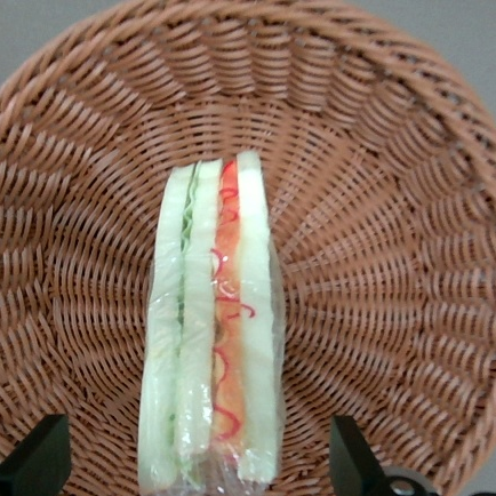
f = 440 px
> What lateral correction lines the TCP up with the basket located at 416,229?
11.1 centimetres right
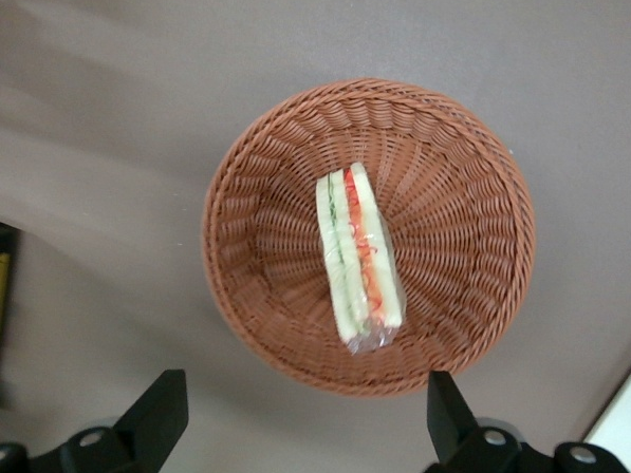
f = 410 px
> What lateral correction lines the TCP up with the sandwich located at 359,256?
2.8 centimetres right
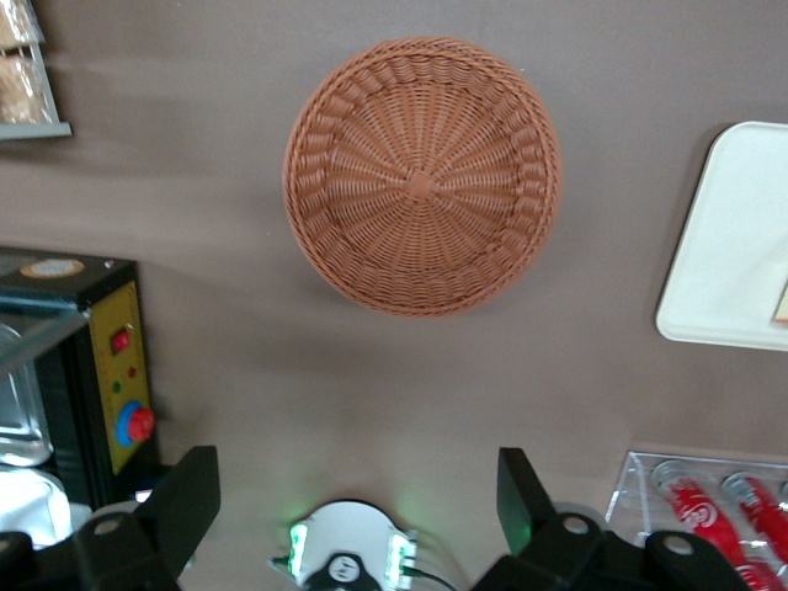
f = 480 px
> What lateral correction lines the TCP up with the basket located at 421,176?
4.2 centimetres right
